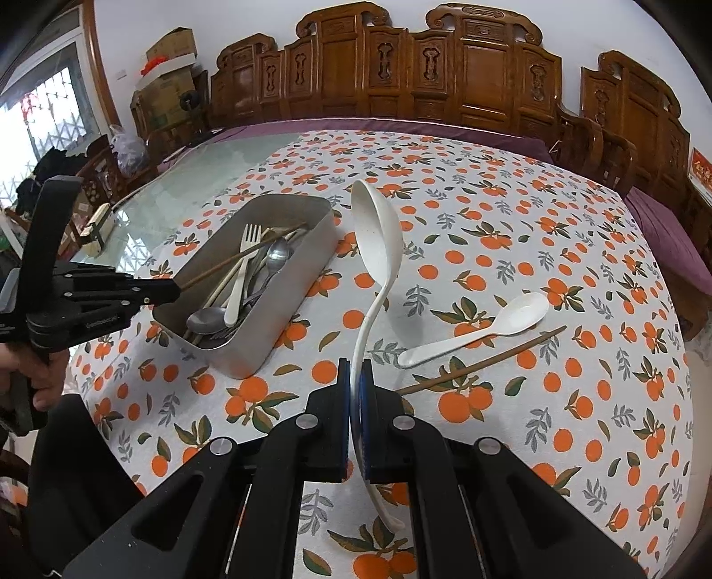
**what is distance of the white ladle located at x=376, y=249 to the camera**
15.3 cm

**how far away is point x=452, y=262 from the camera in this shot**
28.6 cm

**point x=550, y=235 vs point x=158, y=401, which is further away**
Point x=550, y=235

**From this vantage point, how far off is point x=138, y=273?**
35.2 cm

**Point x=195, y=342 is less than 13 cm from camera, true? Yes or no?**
No

